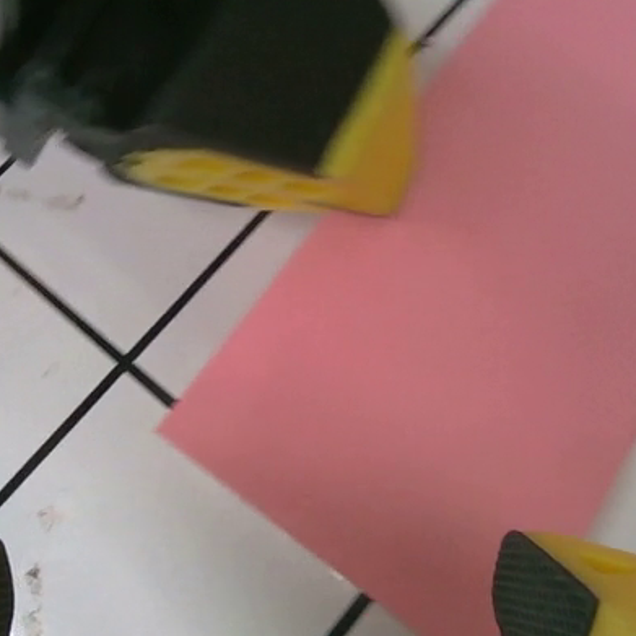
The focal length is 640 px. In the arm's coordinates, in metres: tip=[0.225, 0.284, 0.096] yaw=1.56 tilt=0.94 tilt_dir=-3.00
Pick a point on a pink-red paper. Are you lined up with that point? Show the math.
Pink-red paper: pixel (439, 383)
Spot straight below the gripper: (318, 604)
Gap right in the image ≈ 0.036 m
Gap up in the image ≈ 0.051 m
Image right, in the arm's axes = (cos(yaw), sin(yaw)) = (cos(1.56), sin(1.56)) = (0.011, 1.000)
Image up, in the arm's axes = (-sin(yaw), cos(yaw)) = (-1.000, 0.011)
Move = gap right · image right + gap up · image up = 0.036 · (0.011, 1.000) + 0.051 · (-1.000, 0.011) = (-0.051, 0.037) m
New position = tip + move = (0.225, 0.284) + (-0.051, 0.037) = (0.174, 0.321) m
Distance to move = √((-0.051)² + 0.037²) = 0.063 m
Lined up (within 0.02 m)? 0.063 ≥ 0.02, so no
